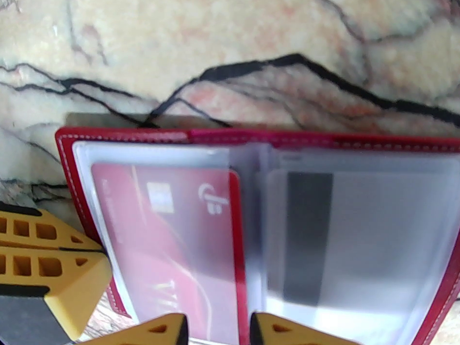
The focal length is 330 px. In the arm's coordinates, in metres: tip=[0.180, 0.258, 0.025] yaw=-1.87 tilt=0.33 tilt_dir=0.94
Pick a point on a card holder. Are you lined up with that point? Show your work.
Card holder: pixel (354, 237)
Where the gripper would land: (242, 269)
Offset right in the image ≈ 0.034 m
Offset up in the image ≈ 0.019 m
Image right, in the arm's axes = (cos(yaw), sin(yaw)) = (cos(-1.87), sin(-1.87)) = (-0.295, -0.956)
Image up, in the arm's axes = (-sin(yaw), cos(yaw)) = (0.956, -0.295)
Move = offset right · image right + offset up · image up = 0.034 · (-0.295, -0.956) + 0.019 · (0.956, -0.295) = (0.008, -0.038) m
Goal = tip + move = (0.180, 0.258) + (0.008, -0.038) = (0.188, 0.220) m
Length of the move = √(0.008² + (-0.038)²) = 0.039 m
Lined up (within 0.02 m)? 0.039 ≥ 0.02, so no
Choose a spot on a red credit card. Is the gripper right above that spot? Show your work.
Red credit card: pixel (173, 221)
Where the gripper would land: (242, 269)
Offset right in the image ≈ -0.023 m
Offset up in the image ≈ 0.015 m
Image right, in the arm's axes = (cos(yaw), sin(yaw)) = (cos(-1.87), sin(-1.87)) = (-0.295, -0.956)
Image up, in the arm's axes = (-sin(yaw), cos(yaw)) = (0.956, -0.295)
Move = offset right · image right + offset up · image up = -0.023 · (-0.295, -0.956) + 0.015 · (0.956, -0.295) = (0.021, 0.018) m
Goal = tip + move = (0.180, 0.258) + (0.021, 0.018) = (0.201, 0.276) m
Length of the move = √(0.021² + 0.018²) = 0.028 m
Lined up (within 0.02 m)? 0.028 ≥ 0.02, so no
